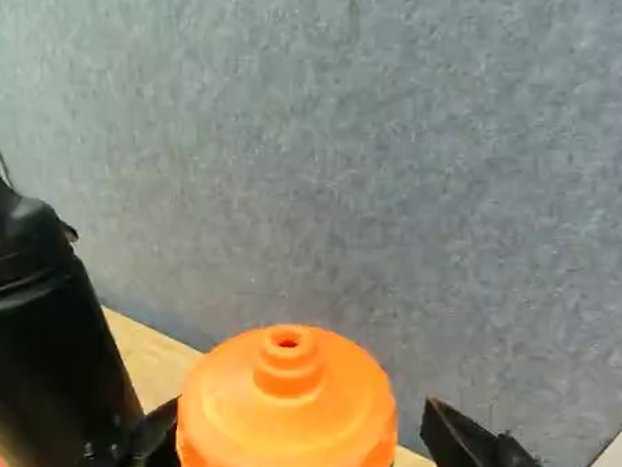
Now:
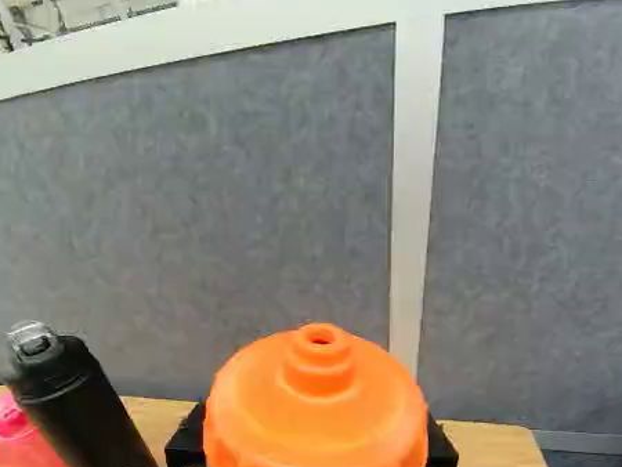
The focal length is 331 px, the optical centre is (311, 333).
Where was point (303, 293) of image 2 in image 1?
[501, 252]
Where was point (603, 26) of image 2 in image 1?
out of view
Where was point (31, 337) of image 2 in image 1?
out of view
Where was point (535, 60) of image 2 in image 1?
out of view
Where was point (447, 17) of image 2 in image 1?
out of view
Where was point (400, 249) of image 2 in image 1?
out of view
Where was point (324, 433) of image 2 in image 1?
moved
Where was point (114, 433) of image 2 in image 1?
[78, 418]
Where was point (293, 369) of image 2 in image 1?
moved
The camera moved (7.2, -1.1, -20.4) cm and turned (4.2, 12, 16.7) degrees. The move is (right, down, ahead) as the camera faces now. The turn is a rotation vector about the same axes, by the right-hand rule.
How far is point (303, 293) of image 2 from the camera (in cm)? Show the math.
In image 1: (501, 252)
Lens distortion: small
Without the rotation = (501, 252) rotated by (-4.2, -12, -16.7) degrees = (392, 246)
Parallax in x = 392 - 303 = 89 px
Pixels from centre = 392 - 311 = 81 px
Depth = (focal length * move right - pixels from centre * move ahead) / parallax = (331 * 7.2 - 81 * (-20.4)) / 89 = (2383.2 - (-1652.4)) / 89 = 4035.6 / 89 = 45.3 cm
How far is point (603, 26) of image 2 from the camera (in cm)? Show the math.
In image 1: out of view, so can't triangulate
Estimated depth ≈ 25.9 cm
